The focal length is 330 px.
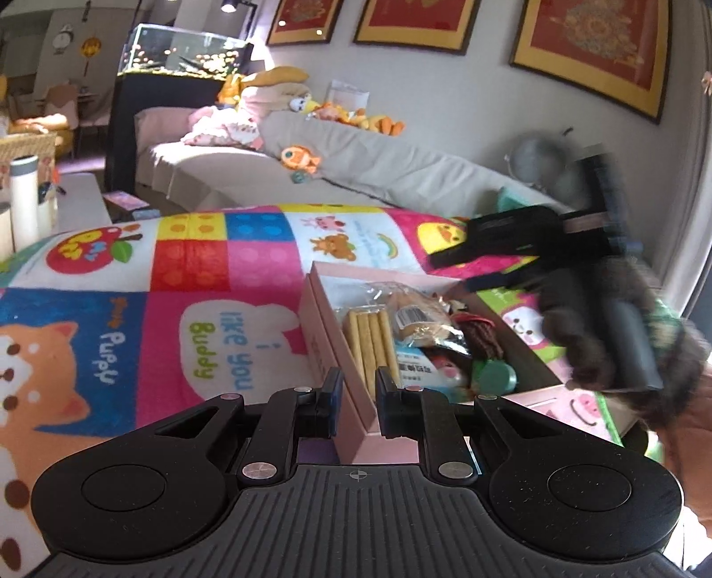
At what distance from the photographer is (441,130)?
135.0 cm

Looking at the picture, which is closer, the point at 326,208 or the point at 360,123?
the point at 326,208

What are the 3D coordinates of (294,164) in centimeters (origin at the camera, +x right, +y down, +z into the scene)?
(-29.2, -59.8, 144.2)

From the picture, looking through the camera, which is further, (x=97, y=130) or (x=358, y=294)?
(x=97, y=130)

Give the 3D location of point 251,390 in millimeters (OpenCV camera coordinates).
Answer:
(-86, 78, 252)

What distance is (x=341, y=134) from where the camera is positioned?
4.717 ft

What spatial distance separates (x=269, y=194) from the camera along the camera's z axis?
3.630 ft

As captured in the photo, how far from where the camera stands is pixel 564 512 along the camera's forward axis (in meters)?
0.042

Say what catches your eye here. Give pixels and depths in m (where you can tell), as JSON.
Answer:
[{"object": "colourful play mat", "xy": [222, 266], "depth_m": 0.386}, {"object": "dark furry sleeve", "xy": [678, 355]}, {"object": "fish tank", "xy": [177, 48], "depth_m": 1.591}, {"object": "pink open box", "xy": [321, 329], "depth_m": 0.273}, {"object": "wrapped bread", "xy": [418, 320], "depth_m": 0.272}, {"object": "grey sofa", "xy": [400, 174], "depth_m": 1.269}]

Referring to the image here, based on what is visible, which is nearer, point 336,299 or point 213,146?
point 336,299

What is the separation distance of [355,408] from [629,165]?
1.359 metres

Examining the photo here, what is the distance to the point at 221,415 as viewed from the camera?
79 millimetres

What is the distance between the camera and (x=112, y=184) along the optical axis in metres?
1.668

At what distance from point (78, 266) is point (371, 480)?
1.361 feet

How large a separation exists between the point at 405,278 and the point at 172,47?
2450 mm

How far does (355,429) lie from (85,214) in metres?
0.937

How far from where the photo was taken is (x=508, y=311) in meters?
0.478

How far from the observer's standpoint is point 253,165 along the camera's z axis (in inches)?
53.78
